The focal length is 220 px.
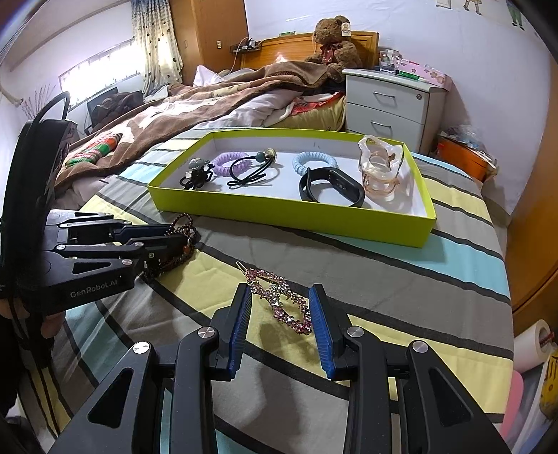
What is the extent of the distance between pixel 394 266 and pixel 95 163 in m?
0.916

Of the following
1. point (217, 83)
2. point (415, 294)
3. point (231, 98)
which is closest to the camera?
point (415, 294)

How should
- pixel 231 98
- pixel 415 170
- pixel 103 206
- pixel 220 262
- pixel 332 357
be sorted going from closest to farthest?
1. pixel 332 357
2. pixel 220 262
3. pixel 415 170
4. pixel 103 206
5. pixel 231 98

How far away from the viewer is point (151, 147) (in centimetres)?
55.0

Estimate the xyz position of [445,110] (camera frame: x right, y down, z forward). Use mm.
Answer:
(892, -637, 796)

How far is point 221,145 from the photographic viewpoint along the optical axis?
1.020ft

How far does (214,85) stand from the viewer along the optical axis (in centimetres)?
119.9

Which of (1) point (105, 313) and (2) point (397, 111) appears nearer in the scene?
(1) point (105, 313)

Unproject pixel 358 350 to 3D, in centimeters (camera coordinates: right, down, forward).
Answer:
(2.8, 4.3, 6.4)

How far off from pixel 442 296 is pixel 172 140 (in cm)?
51.6

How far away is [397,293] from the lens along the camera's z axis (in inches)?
5.23

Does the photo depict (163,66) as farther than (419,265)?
Yes

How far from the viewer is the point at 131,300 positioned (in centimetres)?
14.5

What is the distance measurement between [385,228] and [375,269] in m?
0.033

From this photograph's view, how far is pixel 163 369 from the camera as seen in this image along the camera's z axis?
0.058 metres

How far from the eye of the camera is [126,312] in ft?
0.447

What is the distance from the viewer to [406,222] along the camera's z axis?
145 mm

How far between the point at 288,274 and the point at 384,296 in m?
0.071

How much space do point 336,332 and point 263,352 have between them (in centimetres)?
6.3

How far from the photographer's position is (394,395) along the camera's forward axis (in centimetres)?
8.3

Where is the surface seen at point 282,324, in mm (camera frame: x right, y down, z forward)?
(2, 61, 128)

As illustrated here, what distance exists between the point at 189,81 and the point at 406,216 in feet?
8.787
